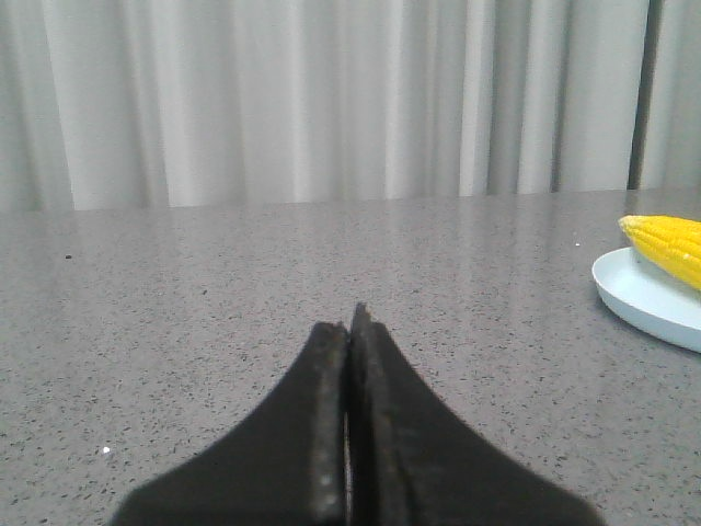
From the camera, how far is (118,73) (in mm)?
693

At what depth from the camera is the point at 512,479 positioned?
0.064 meters

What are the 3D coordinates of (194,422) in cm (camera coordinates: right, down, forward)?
(-8.1, 9.5, 28.0)

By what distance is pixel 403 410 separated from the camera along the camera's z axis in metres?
0.082

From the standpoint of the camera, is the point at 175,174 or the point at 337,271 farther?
the point at 175,174

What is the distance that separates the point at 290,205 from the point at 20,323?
38.9 centimetres

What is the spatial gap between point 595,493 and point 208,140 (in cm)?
62.2

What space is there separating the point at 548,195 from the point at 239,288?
487 millimetres

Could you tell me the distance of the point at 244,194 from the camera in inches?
29.70

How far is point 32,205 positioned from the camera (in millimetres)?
743

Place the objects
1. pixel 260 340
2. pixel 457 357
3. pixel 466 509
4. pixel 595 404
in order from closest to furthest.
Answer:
pixel 466 509 → pixel 595 404 → pixel 457 357 → pixel 260 340

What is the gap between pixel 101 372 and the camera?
33.0cm

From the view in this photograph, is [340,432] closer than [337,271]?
Yes

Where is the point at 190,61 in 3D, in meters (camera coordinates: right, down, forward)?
(-0.205, -0.224, 0.686)

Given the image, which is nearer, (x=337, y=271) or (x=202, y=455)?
(x=202, y=455)

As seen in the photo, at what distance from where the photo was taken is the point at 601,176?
30.78 inches

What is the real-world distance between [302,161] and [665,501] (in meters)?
0.596

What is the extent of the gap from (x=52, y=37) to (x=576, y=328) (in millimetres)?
677

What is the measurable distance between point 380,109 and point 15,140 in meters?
0.484

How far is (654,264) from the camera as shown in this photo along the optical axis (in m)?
0.442

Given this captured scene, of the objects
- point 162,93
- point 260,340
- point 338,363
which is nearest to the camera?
point 338,363

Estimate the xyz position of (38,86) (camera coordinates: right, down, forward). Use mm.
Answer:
(-400, -195, 693)

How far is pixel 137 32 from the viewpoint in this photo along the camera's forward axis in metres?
0.682
